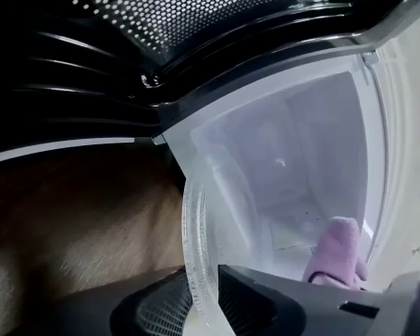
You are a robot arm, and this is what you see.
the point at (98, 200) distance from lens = 8.2cm.
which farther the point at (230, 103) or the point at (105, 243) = The point at (230, 103).
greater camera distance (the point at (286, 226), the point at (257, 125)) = The point at (257, 125).
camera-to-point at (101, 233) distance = 7.3cm.
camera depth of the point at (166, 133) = 15.7cm.
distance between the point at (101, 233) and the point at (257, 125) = 39.9cm.
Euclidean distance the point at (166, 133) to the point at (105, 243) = 12.5cm.
